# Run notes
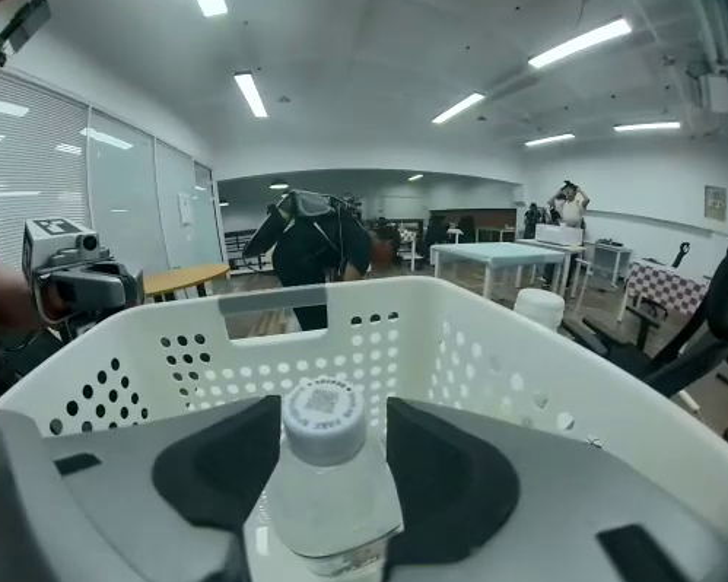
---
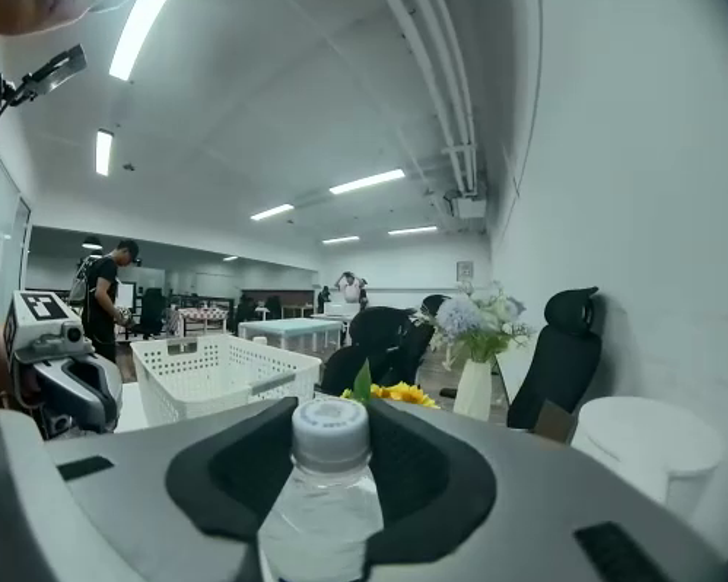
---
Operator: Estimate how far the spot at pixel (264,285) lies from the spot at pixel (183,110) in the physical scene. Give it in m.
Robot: Approximately 4.72 metres.
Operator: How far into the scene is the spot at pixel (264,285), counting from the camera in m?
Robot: Approximately 5.97 metres.
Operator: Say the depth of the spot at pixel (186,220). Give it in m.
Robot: Approximately 3.92 metres.
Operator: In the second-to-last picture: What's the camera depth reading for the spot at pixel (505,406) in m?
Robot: Approximately 0.12 metres.
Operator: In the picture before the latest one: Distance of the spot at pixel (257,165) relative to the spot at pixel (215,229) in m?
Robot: Approximately 1.62 metres.
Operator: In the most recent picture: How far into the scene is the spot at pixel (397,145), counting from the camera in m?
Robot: Approximately 3.31 metres.
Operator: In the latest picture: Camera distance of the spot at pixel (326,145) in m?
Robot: Approximately 3.29 metres.
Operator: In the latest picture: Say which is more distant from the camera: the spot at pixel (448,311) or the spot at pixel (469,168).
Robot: The spot at pixel (469,168).
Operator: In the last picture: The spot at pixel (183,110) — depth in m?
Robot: Approximately 1.96 metres.
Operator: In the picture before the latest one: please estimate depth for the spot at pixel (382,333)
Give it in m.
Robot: Approximately 0.18 metres.
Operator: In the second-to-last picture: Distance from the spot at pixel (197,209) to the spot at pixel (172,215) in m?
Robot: Approximately 0.88 metres.
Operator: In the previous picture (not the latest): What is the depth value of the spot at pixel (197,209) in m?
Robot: Approximately 3.00 metres.
